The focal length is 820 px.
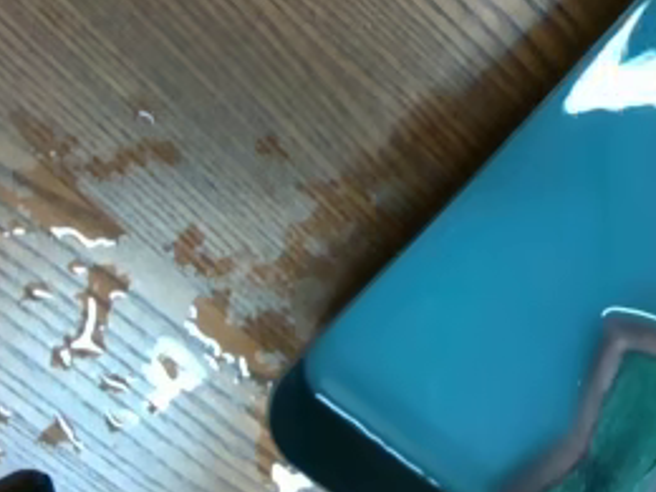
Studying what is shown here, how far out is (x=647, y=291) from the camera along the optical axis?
10.86 inches

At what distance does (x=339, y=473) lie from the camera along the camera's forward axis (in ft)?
0.937

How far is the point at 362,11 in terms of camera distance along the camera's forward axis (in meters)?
0.260

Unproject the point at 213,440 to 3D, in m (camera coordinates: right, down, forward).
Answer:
(-0.040, 0.071, 0.314)

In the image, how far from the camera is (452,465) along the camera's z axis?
0.304m

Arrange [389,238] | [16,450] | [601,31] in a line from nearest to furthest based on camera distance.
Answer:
[601,31] → [389,238] → [16,450]

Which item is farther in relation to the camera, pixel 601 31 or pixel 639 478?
pixel 639 478

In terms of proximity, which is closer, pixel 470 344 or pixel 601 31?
pixel 601 31

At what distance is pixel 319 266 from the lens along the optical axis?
0.289 metres

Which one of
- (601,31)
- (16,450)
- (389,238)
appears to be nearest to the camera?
(601,31)

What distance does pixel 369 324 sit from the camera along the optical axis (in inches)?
11.37

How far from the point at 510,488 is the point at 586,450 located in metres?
0.033

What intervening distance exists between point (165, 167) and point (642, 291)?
0.168 metres

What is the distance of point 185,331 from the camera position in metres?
0.301

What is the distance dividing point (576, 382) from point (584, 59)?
0.380ft

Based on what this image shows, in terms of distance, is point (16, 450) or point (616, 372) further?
point (16, 450)

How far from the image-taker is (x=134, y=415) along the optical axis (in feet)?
1.027

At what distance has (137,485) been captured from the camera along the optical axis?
32.3 centimetres

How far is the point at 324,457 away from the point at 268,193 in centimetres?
9.2

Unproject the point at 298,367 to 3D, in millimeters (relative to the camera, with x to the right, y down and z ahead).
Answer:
(-9, 42, 293)

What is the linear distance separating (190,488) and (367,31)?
181mm

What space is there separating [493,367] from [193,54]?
147mm

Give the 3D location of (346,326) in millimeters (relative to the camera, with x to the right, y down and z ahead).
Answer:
(8, 28, 290)
